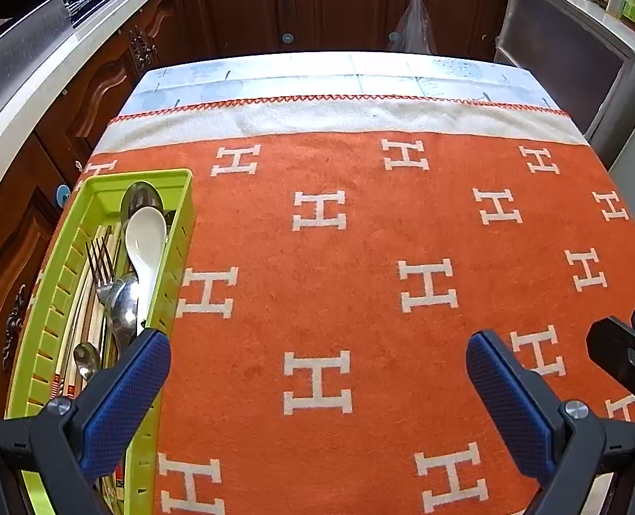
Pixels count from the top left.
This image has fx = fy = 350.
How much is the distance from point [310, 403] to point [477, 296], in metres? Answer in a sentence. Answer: The direct distance between point [310, 403] and point [477, 296] works out to 0.154 metres.
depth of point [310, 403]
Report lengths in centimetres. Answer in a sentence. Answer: The distance from the camera to point [310, 403] is 22.6 centimetres.
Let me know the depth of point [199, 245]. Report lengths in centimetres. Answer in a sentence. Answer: Point [199, 245] appears at a camera distance of 29.4 centimetres.
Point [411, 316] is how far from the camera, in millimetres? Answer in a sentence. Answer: Point [411, 316] sits 258 millimetres from the camera.
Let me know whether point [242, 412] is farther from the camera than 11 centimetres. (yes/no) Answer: yes
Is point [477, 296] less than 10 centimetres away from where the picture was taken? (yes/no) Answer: no
